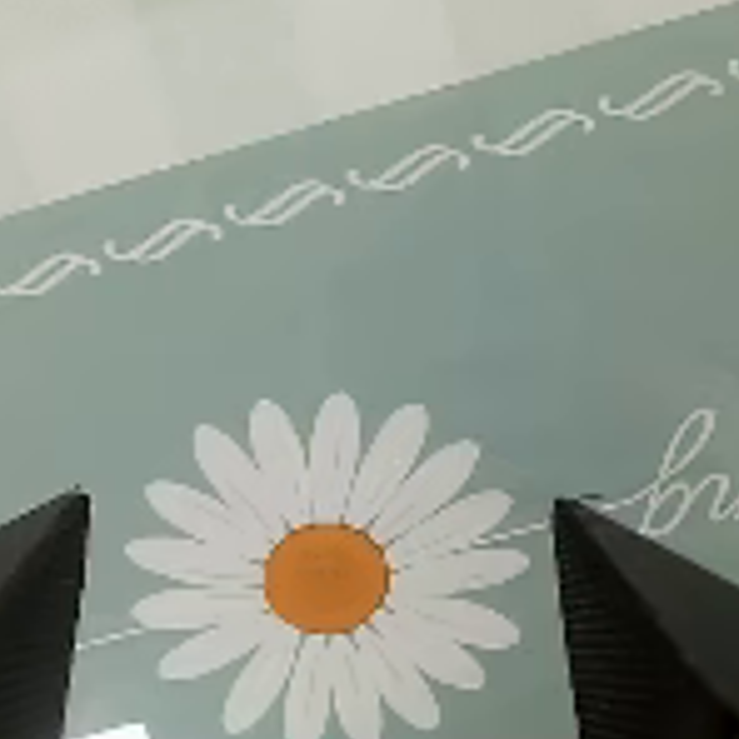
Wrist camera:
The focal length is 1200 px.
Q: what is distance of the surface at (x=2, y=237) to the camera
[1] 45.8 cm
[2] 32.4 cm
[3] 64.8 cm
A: [2] 32.4 cm
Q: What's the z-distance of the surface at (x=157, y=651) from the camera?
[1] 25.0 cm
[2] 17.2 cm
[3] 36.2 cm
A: [3] 36.2 cm
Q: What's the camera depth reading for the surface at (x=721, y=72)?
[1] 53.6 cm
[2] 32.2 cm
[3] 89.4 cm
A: [2] 32.2 cm
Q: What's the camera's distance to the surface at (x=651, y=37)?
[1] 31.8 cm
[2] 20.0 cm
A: [1] 31.8 cm
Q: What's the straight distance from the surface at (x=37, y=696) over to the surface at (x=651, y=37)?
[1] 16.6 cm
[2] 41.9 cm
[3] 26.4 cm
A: [3] 26.4 cm
